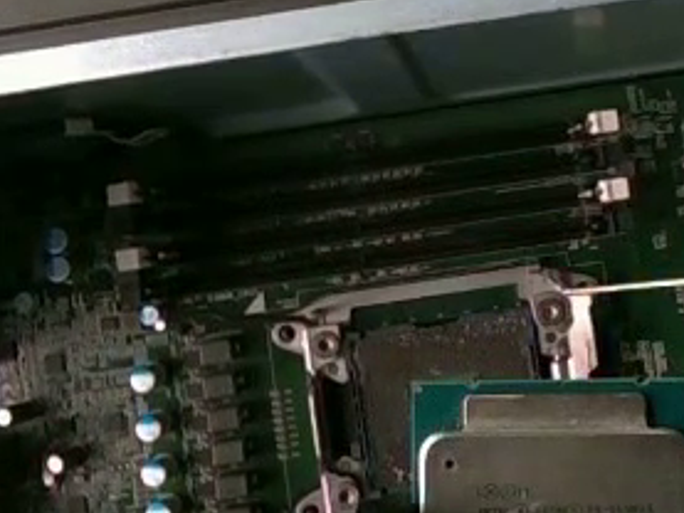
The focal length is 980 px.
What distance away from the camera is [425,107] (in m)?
0.303

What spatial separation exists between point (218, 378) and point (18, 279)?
0.074 m

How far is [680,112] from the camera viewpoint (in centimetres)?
29.4

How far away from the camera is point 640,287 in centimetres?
29.6

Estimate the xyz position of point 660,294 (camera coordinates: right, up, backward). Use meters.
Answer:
(0.099, -0.012, -0.296)

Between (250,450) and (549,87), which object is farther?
(250,450)

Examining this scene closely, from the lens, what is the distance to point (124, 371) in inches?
12.84

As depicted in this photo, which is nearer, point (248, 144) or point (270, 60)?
point (270, 60)

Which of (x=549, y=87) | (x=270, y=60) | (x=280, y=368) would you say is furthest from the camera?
(x=280, y=368)

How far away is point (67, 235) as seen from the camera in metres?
0.327

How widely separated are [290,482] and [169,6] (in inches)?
7.39

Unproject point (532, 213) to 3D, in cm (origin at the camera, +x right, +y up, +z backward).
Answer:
(5.9, 1.3, -30.0)

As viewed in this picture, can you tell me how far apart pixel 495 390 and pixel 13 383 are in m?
0.215

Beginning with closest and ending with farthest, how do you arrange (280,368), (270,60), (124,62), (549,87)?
(124,62)
(270,60)
(549,87)
(280,368)

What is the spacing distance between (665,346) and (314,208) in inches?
4.64

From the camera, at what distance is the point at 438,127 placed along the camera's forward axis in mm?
306

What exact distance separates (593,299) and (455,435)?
15.7 centimetres

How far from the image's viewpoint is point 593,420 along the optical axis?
156 mm

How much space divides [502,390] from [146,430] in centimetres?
18.0

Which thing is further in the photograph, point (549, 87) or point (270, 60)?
point (549, 87)

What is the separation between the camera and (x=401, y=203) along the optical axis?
0.308 meters

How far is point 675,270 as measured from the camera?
0.966ft

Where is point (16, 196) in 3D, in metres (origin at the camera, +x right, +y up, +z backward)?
(-0.102, 0.020, -0.329)
